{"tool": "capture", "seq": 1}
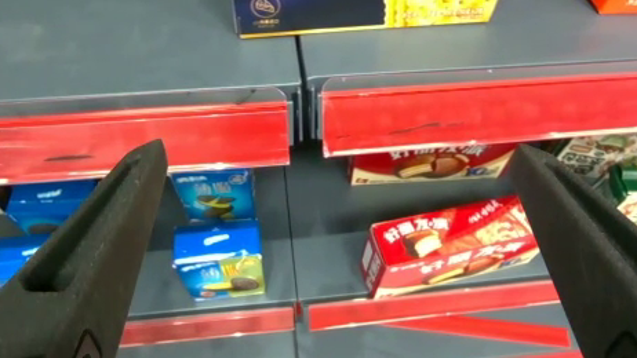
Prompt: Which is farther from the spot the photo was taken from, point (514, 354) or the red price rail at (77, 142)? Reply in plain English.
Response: point (514, 354)

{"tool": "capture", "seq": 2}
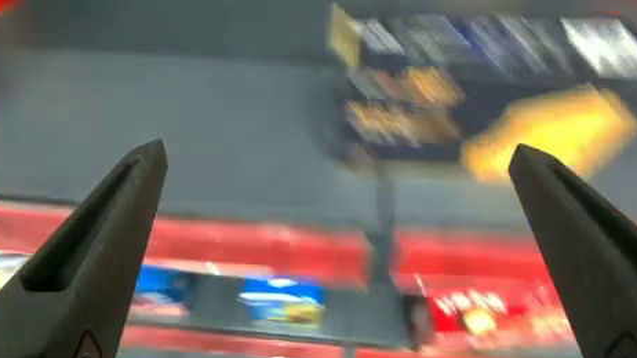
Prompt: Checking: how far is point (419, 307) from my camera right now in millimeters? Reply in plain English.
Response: It's roughly 603 mm from the lens.

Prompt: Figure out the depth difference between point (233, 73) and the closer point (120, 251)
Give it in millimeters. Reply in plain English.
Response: 263 mm.

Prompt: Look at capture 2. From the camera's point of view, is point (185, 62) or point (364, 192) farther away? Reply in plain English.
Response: Point (185, 62) is further.

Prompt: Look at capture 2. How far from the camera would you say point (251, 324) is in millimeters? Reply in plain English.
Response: Maybe 651 mm.

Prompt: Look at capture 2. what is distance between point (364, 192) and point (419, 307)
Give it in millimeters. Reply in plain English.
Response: I get 358 mm.

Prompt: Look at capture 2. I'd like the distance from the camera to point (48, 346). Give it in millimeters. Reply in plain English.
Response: It's roughly 65 mm from the lens.

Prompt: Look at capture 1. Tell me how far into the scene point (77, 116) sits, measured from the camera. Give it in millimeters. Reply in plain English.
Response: Approximately 239 mm.

